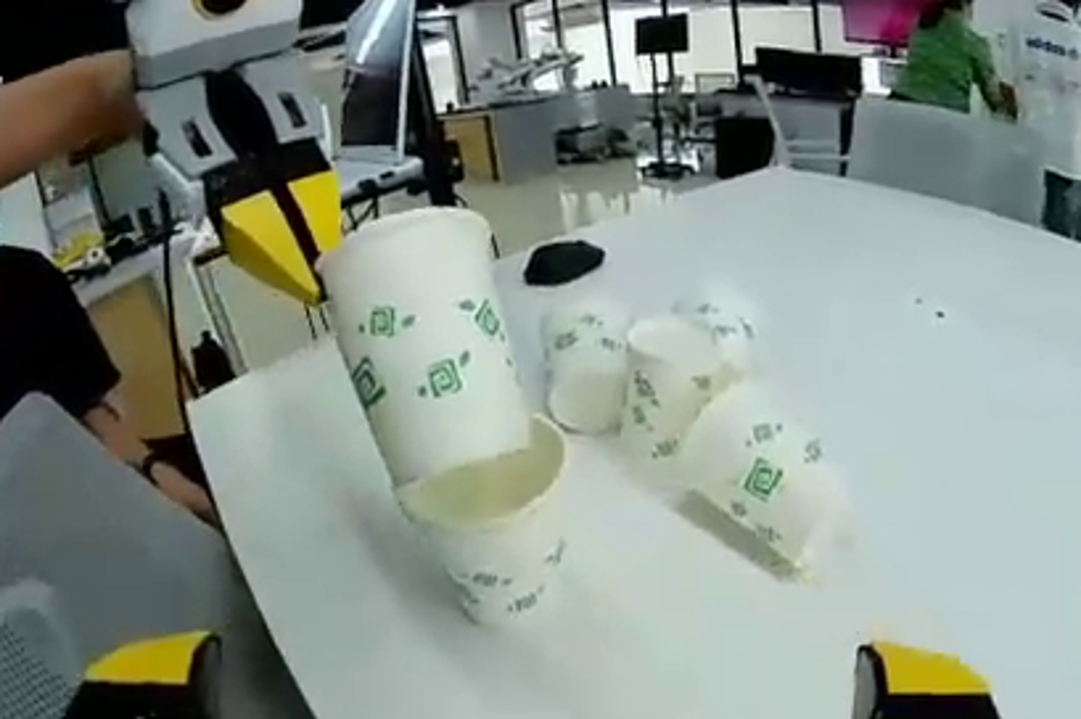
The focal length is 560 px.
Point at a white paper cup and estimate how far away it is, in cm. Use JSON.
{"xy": [675, 360], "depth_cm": 29.6}
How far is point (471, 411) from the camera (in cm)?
18.4
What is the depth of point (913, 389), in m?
0.367
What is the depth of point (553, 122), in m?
4.588
